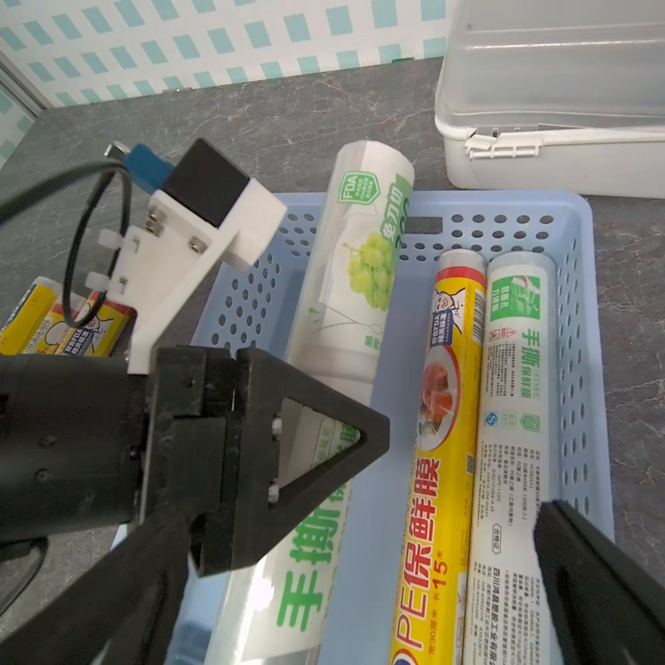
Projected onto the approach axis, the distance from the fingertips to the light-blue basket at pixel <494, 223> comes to eight inches.
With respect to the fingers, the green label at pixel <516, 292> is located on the right.
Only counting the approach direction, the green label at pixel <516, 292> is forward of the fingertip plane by seven inches.
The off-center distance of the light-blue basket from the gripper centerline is four inches to the right.
